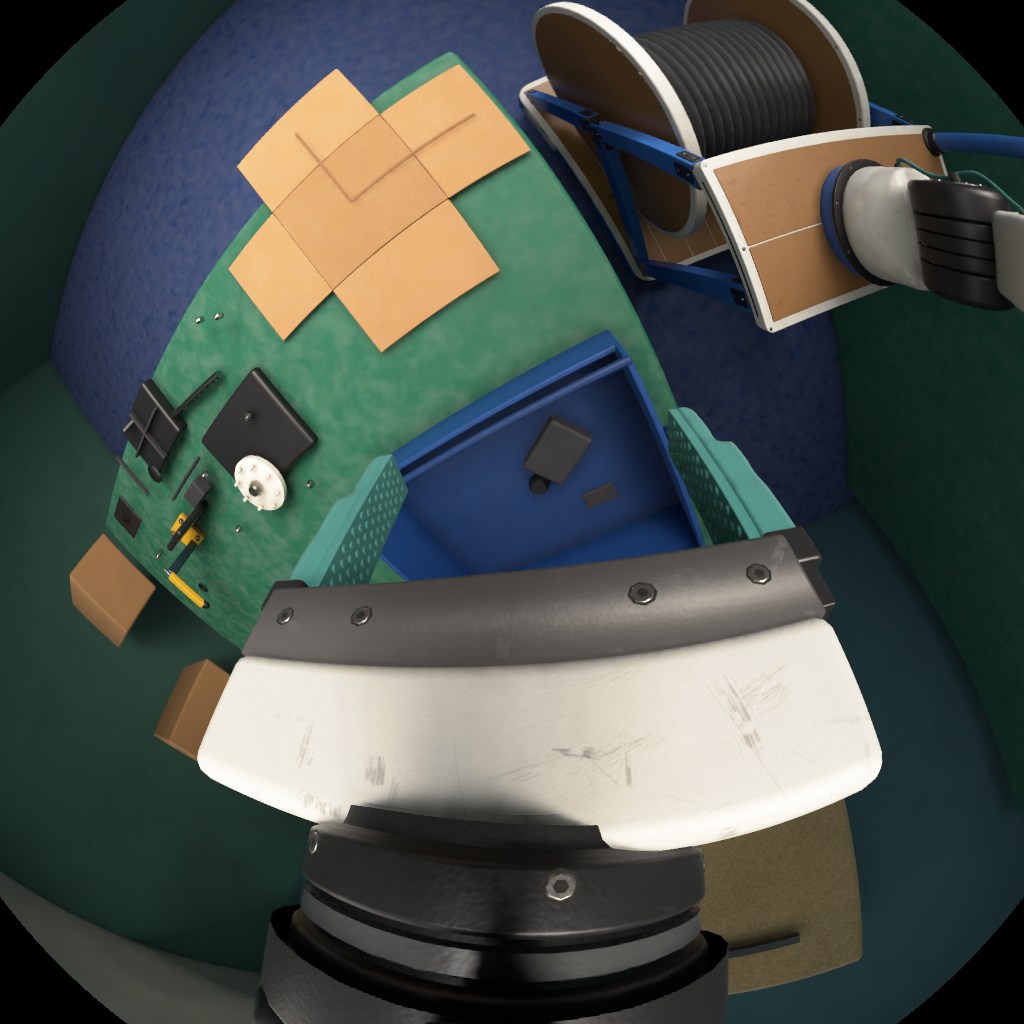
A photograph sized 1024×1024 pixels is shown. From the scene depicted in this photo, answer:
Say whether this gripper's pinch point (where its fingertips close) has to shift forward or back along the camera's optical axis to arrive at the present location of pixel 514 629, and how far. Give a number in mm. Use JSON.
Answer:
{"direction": "back", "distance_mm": 92}

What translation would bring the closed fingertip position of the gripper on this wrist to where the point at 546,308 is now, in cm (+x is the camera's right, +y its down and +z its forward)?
(4.2, -26.6, 34.6)

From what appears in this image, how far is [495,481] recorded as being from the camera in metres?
0.680

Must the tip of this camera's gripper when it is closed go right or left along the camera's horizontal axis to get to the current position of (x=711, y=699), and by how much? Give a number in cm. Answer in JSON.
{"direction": "right", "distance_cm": 1.9}

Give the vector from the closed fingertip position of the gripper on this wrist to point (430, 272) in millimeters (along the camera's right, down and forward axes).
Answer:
(-121, -311, 310)

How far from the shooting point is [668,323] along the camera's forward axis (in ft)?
3.703

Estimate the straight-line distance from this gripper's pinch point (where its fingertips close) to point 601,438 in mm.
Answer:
492

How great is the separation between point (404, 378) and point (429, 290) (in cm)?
15.1

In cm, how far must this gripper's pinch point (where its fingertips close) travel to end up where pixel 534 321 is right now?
43.9

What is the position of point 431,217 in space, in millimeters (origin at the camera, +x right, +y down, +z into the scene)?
(-109, -399, 409)

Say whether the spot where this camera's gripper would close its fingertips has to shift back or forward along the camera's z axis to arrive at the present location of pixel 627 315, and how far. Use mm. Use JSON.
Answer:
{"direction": "forward", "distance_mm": 341}

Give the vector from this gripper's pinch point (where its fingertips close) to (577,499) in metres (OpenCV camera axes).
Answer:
(0.112, 0.001, 0.543)

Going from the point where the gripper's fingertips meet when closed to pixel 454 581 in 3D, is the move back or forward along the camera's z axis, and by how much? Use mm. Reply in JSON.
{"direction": "back", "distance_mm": 81}

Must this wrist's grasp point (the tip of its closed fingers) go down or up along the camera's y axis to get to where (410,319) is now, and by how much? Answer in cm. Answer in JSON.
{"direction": "up", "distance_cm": 25.8}

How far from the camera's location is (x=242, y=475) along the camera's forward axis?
654mm

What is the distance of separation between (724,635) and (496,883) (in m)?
0.044

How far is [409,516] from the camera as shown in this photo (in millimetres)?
724

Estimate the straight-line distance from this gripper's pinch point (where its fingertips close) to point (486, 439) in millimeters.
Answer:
489

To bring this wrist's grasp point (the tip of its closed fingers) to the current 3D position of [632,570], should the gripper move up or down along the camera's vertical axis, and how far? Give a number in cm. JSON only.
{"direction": "down", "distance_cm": 3.4}

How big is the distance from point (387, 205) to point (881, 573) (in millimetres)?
2135
